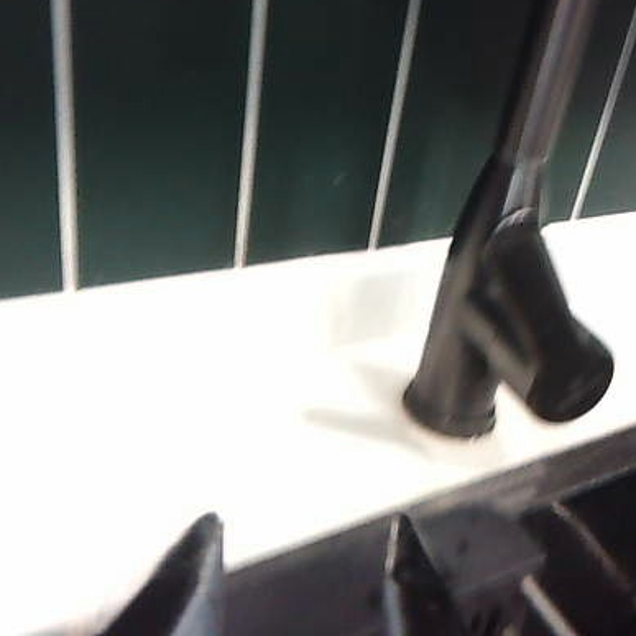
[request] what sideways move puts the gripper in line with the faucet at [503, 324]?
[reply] 6.0 centimetres right
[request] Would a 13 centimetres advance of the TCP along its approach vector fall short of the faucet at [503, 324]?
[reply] yes
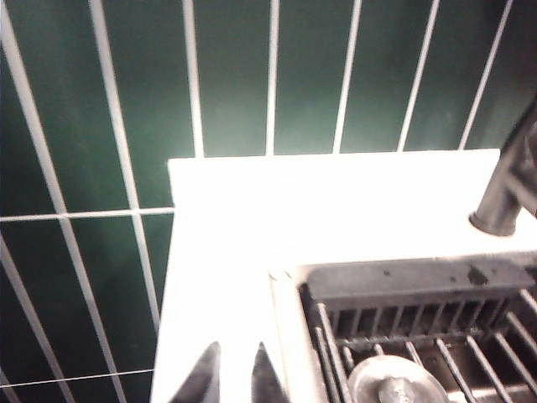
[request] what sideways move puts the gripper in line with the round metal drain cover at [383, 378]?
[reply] 9.9 centimetres right
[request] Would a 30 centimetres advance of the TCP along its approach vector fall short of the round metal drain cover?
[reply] no
